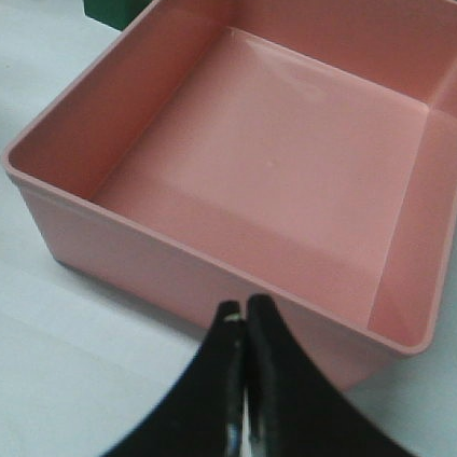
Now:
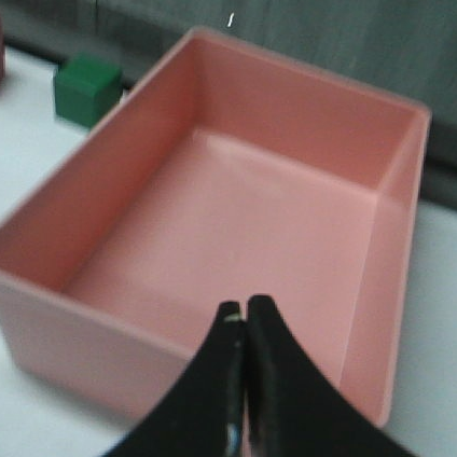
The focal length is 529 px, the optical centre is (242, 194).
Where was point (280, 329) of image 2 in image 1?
on the gripper
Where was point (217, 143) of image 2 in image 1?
[255, 45]
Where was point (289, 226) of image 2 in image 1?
[332, 139]
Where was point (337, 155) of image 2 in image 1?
[391, 62]
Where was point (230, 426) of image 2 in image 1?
on the gripper
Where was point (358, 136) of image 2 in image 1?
[417, 41]
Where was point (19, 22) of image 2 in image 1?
out of view
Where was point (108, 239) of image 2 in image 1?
[143, 146]
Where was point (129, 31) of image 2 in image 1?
out of view
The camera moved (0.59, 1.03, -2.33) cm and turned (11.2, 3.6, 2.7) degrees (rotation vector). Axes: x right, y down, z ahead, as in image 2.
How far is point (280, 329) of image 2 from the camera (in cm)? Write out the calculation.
In image 1: it moves with the camera, so can't triangulate
Estimated depth ≈ 9.7 cm
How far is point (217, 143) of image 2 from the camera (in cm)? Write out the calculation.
In image 1: (255, 45)
Lens distortion: small
With the camera's turn undone = (255, 45) rotated by (-11.2, -3.6, -2.7) degrees = (217, 152)
Parallax in y = 152 − 143 = 9 px, too small to triangulate
Estimated depth ≈ 56.8 cm
